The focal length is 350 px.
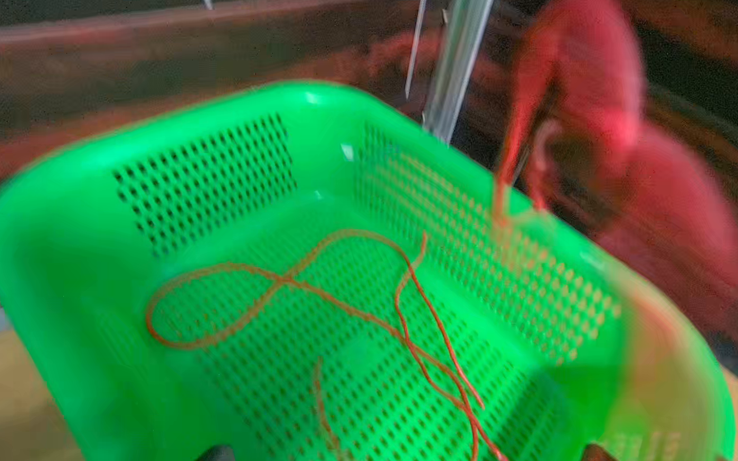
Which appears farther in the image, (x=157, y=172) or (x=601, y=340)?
(x=157, y=172)

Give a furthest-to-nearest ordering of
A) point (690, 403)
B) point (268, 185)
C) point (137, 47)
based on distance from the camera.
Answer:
point (268, 185), point (137, 47), point (690, 403)

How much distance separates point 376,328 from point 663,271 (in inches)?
12.58

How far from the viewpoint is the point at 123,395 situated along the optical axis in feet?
0.538

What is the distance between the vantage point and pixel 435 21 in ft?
1.375

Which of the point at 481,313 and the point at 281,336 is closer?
the point at 281,336

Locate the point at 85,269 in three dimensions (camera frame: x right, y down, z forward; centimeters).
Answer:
(-17.1, 2.4, 23.2)

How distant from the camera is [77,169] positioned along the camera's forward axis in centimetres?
23.7

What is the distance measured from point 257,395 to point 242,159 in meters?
0.174

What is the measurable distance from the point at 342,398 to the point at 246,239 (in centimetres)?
15.7

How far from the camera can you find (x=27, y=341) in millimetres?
156

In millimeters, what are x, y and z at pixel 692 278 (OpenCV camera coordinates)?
(331, 45, 332)

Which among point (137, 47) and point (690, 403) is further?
point (137, 47)

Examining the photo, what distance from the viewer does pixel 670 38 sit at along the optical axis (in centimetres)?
29.1

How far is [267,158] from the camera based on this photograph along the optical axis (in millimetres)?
323

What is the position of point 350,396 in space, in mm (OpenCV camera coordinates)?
(-12, 108, 239)

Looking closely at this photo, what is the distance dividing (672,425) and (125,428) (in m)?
0.265

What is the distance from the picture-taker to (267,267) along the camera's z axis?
30.5cm

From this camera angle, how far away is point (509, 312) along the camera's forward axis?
274mm

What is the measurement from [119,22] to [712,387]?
39.1 cm

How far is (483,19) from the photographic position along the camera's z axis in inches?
16.28

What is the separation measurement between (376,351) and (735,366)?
38.4cm

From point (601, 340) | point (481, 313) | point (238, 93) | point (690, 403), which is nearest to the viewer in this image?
point (690, 403)
